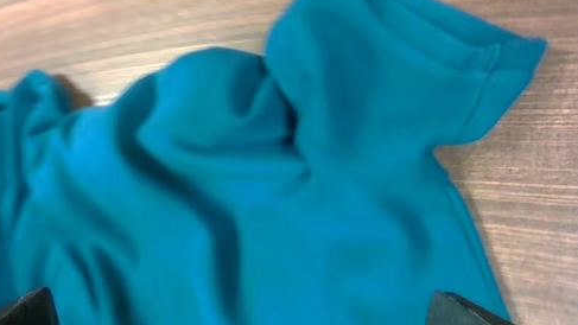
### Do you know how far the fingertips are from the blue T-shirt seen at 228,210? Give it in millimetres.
205 millimetres

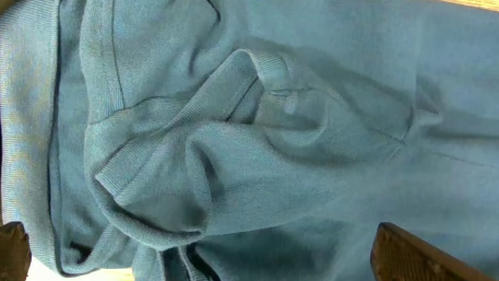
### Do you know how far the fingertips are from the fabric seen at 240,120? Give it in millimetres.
151 millimetres

